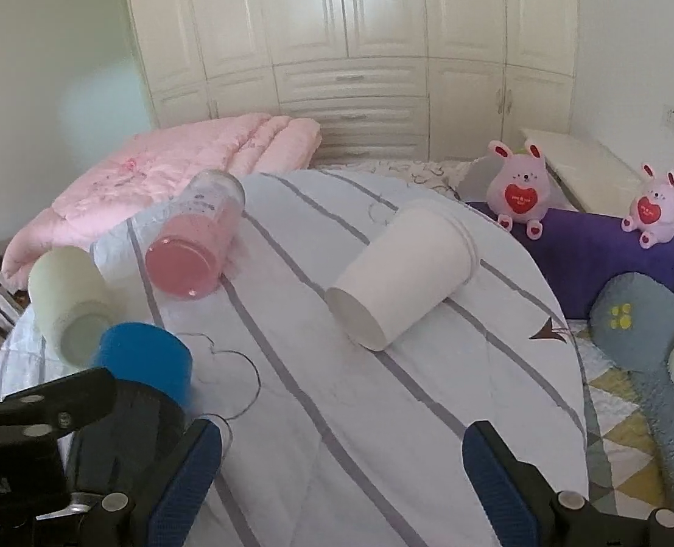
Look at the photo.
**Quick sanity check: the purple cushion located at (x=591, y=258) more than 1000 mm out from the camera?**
No

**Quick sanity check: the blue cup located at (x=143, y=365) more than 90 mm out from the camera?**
Yes

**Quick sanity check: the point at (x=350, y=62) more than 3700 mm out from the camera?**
No

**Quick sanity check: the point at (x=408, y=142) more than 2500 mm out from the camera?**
No

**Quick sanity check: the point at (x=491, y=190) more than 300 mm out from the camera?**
Yes

